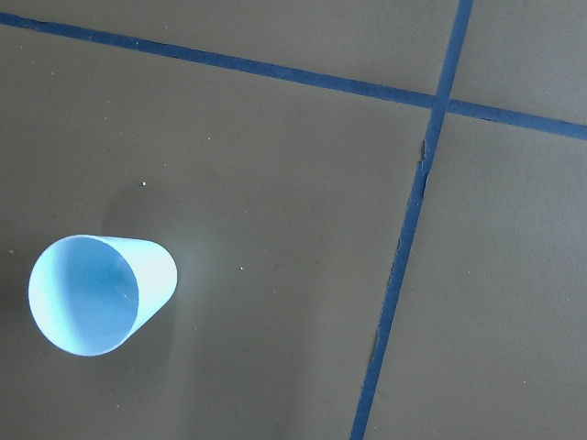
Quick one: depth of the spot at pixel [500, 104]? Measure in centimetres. ~31.0 centimeters
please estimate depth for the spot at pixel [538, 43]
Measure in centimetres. ~30.5 centimeters
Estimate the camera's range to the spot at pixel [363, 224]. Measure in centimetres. ~32.4 centimeters
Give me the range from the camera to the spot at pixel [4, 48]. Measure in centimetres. ~35.7 centimeters
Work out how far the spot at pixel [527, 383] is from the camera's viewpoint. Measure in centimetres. ~31.3 centimeters
